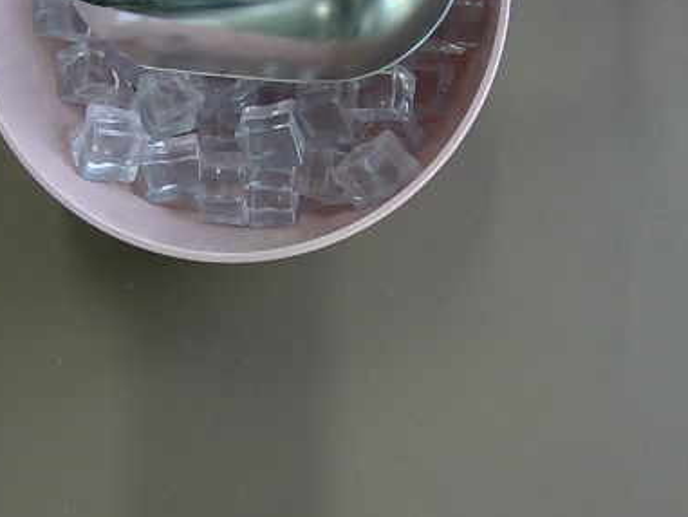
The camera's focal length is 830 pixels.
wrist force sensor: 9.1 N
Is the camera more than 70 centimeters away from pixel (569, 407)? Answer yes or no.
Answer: no
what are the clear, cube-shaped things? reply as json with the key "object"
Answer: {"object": "ice cubes"}
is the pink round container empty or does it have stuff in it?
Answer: has stuff in it
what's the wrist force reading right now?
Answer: 9.1 N
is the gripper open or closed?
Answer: can't tell, since no gripper fingers are clearly visible in the photo.
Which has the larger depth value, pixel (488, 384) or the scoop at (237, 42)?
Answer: pixel (488, 384)
